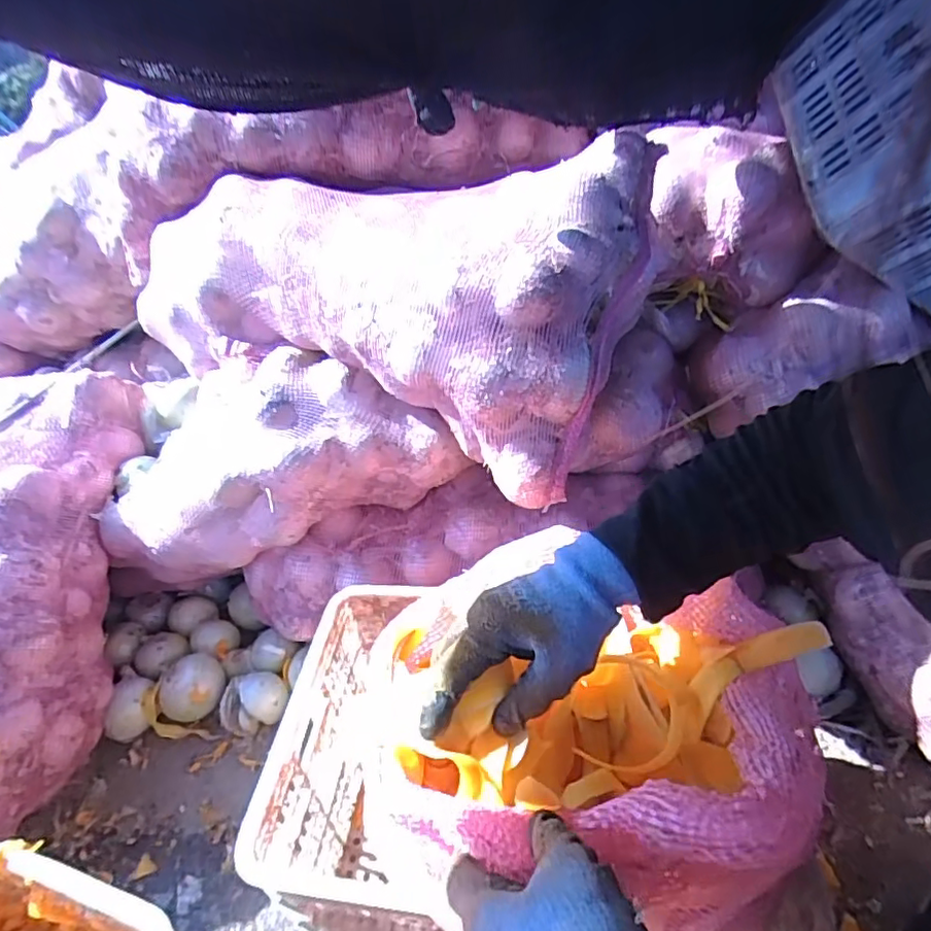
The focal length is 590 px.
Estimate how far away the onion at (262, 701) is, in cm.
91.3
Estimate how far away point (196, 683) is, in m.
0.899
